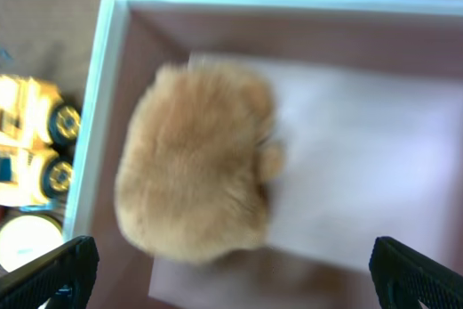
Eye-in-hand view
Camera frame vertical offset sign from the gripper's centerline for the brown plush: Up.
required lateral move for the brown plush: Left.
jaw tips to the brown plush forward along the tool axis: 4.5 cm.
